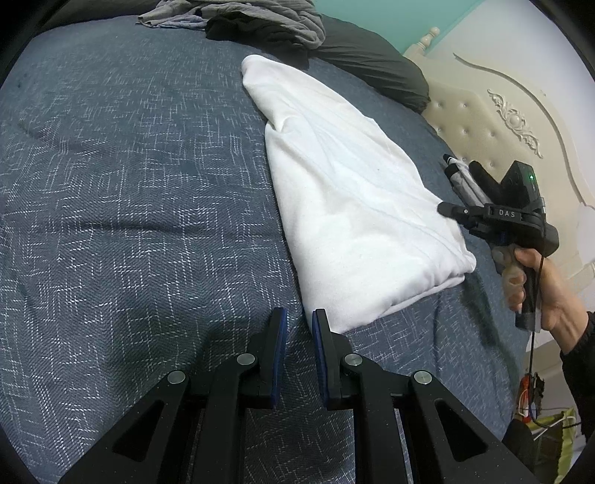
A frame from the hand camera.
**Question:** Give me the depth of the point at x=132, y=311. (in millimeters) A rough figure will do. Number only.
**Answer:** 85

**Question:** Give me the depth of the point at x=425, y=118. (in millimeters) A rough figure will do. Number only.
**Answer:** 859

**Question:** Give me the depth of the point at x=337, y=330. (in millimeters) A rough figure will do. Number only.
**Answer:** 130

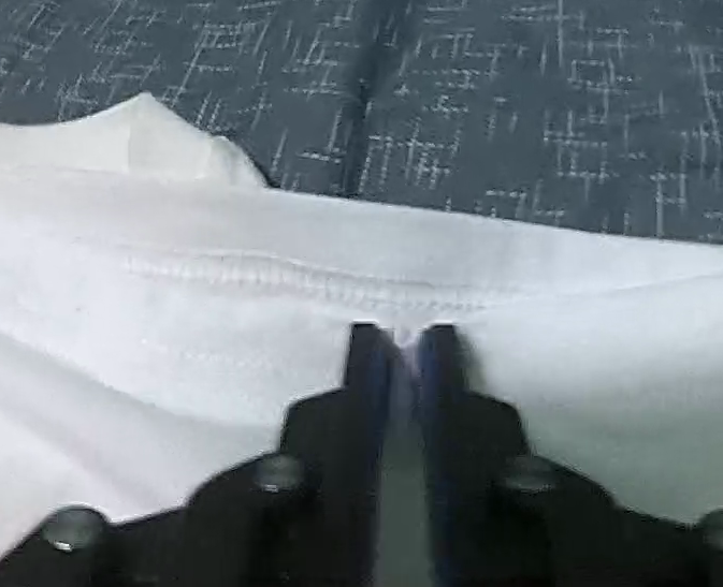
**Question:** Give me the depth of the point at x=288, y=254. (in millimeters) A rough figure will do. Number only.
**Answer:** 126

**Question:** Give me the depth of the point at x=62, y=105. (in millimeters) A rough figure will do. Number only.
**Answer:** 167

**Question:** Give me the depth of the point at x=251, y=333. (in millimeters) A rough figure will do. Number only.
**Answer:** 122

